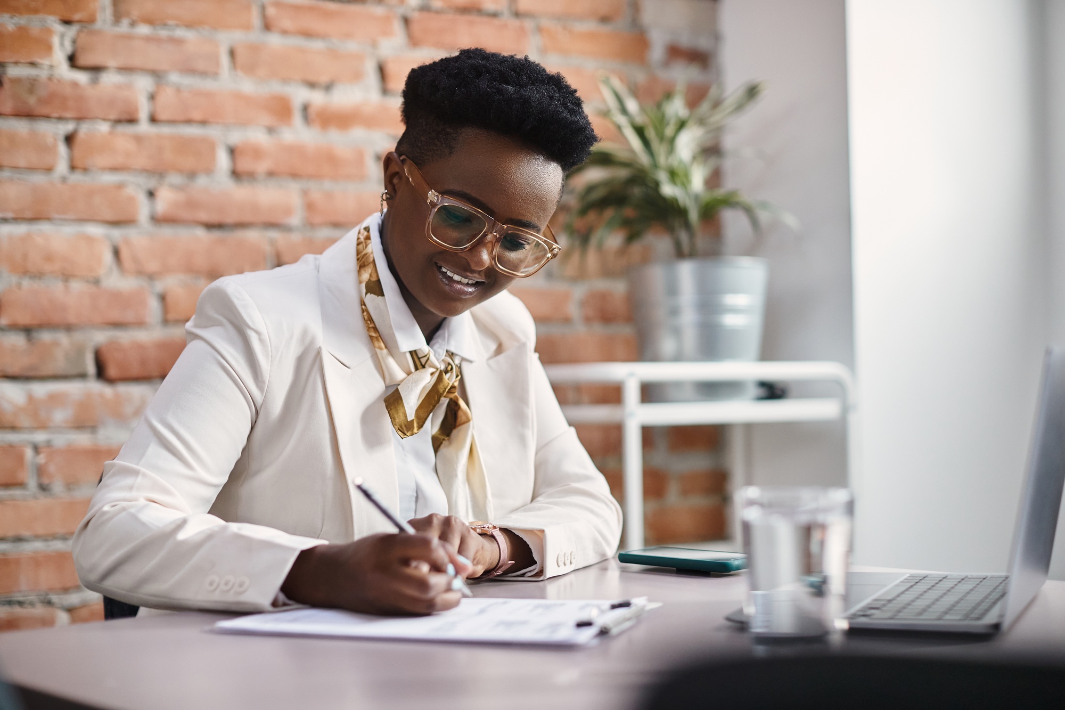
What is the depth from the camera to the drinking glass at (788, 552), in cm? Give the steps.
Edges: (797, 487), (797, 636)
Physical size across the line of sight ≈ 11.6 cm
Apparent size = 636 − 487 = 149 px
Focal length ≈ 910 px
Distance from the camera = focal length × physical size ÷ apparent size = 910 × 11.6 ÷ 149 = 70.8 cm
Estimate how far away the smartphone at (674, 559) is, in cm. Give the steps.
Edges: (619, 553), (746, 564)
Physical size across the line of sight ≈ 15.5 cm
Apparent size = √((746 − 619)² + (564 − 553)²) = 127 px
Distance from the camera = focal length × physical size ÷ apparent size = 910 × 15.5 ÷ 127 = 111.1 cm
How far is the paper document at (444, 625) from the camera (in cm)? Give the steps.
Edges: (217, 622), (637, 620)
Physical size across the line of sight ≈ 36.1 cm
Apparent size = √((637 − 217)² + (622 − 620)²) = 420 px
Distance from the camera = focal length × physical size ÷ apparent size = 910 × 36.1 ÷ 420 = 78.2 cm
